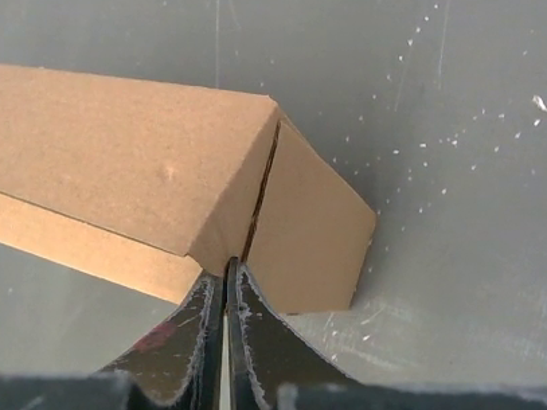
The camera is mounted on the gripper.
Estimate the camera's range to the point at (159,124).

It's 15.2 cm away.

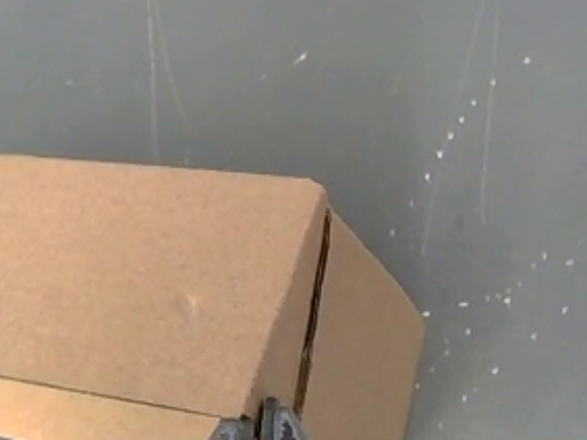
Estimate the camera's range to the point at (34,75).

It's 41.5 cm away.

